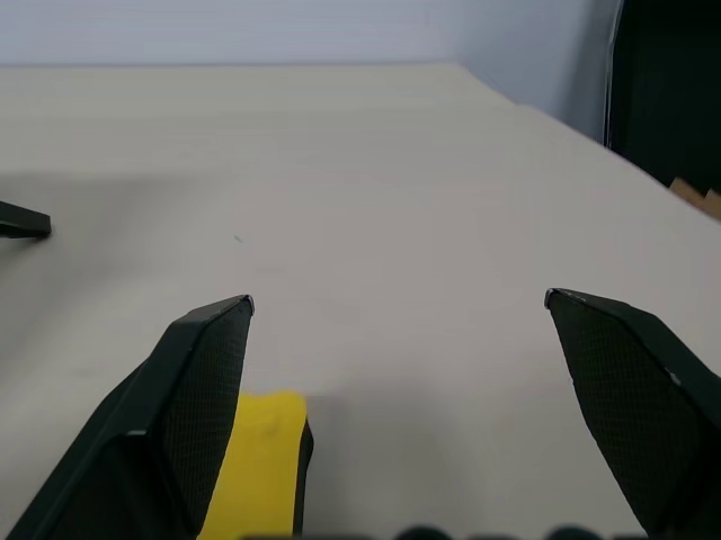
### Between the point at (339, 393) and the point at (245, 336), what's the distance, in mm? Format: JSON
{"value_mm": 75}

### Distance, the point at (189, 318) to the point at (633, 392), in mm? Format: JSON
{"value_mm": 77}

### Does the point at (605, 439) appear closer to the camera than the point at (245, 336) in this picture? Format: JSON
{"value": true}

